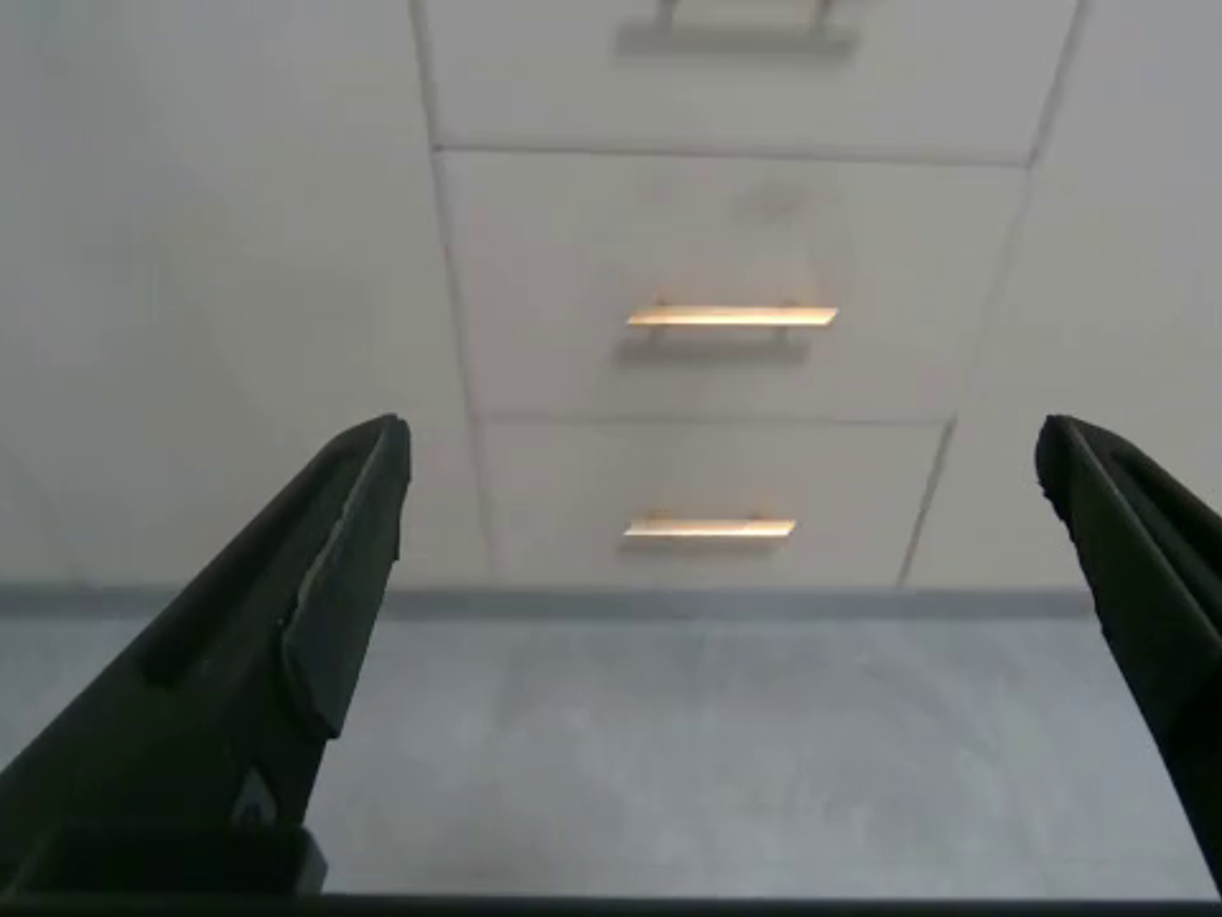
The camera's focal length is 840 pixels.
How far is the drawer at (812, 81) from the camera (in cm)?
55.1
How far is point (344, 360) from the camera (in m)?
0.676
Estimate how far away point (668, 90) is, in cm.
54.3
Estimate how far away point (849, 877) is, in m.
0.683
